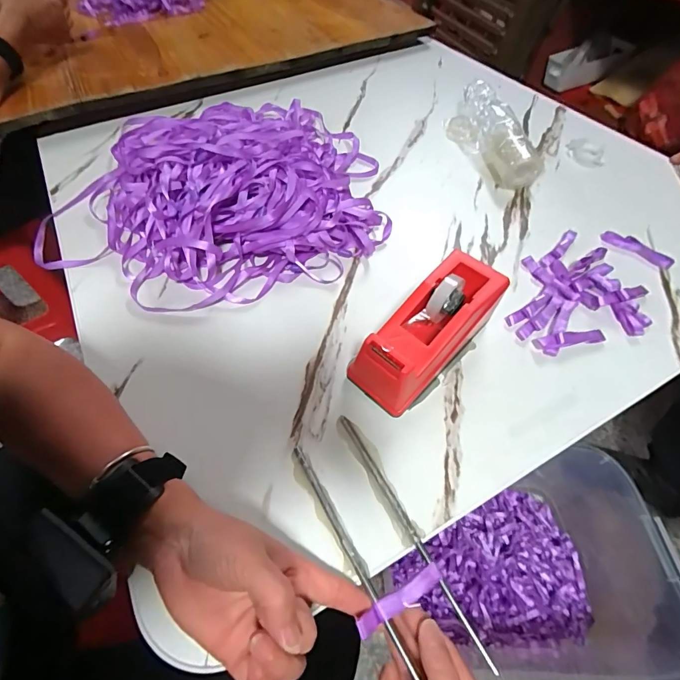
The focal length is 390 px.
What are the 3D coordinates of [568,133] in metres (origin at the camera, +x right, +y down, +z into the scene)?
(0.344, -0.321, 0.615)

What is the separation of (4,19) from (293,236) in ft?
2.33

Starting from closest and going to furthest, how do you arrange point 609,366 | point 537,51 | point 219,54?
point 609,366 < point 219,54 < point 537,51

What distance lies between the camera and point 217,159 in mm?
463

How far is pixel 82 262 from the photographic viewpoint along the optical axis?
42.8cm

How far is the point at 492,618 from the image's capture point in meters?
0.84

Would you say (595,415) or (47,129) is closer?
(595,415)

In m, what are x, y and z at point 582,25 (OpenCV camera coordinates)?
(0.717, -0.953, 1.185)

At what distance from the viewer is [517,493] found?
1.01 m

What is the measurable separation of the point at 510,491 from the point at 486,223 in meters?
0.75

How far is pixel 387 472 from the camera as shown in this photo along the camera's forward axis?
328mm

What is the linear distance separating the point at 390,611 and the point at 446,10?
182.6cm

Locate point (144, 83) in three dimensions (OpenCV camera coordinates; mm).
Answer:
(-341, -442, 597)

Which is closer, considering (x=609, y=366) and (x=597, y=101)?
(x=609, y=366)

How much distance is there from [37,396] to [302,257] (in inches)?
11.38

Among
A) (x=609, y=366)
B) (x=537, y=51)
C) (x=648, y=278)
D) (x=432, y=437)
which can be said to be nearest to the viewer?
(x=432, y=437)

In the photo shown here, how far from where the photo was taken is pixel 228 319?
39.6cm

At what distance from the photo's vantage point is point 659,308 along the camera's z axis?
1.421ft

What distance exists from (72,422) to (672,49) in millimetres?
1706

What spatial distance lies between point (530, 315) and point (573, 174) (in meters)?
0.28

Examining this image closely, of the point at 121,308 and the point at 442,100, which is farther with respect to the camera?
the point at 442,100

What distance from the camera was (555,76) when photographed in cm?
132.1

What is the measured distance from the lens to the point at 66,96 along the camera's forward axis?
533 mm
